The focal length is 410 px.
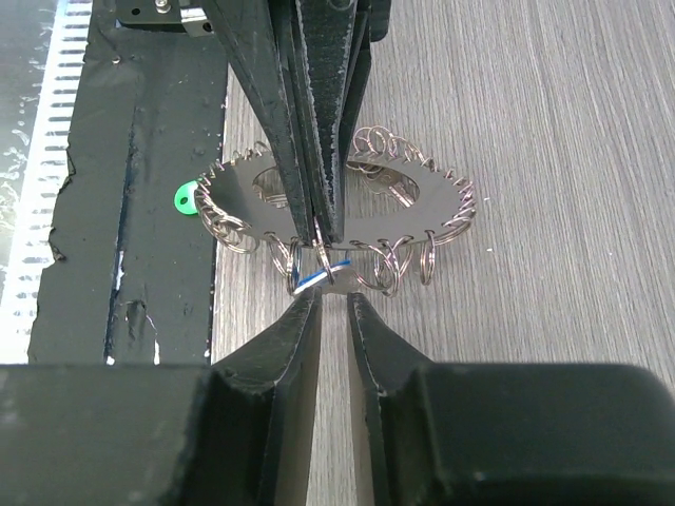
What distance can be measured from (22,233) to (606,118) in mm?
397

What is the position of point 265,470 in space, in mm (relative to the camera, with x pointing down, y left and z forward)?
(33, 11, 62)

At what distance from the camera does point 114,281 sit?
0.250 metres

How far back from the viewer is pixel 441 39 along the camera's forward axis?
303 mm

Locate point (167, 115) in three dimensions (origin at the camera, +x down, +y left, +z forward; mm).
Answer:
(-94, 117, 280)

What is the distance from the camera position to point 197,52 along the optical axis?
29.4 cm

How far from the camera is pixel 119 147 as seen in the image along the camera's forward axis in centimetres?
27.2

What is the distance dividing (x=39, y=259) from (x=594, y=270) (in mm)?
347

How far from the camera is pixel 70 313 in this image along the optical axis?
0.244 metres

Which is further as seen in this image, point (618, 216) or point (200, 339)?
point (618, 216)

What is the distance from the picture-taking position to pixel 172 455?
0.101 feet

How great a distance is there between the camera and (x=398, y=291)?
25.3cm

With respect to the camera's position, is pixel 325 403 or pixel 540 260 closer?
pixel 325 403

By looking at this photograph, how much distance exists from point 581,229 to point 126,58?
0.333 metres

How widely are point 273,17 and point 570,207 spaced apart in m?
0.237

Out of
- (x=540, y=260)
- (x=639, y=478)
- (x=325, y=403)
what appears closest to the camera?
(x=639, y=478)

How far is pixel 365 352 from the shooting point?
0.089 m

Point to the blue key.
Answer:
[309, 279]
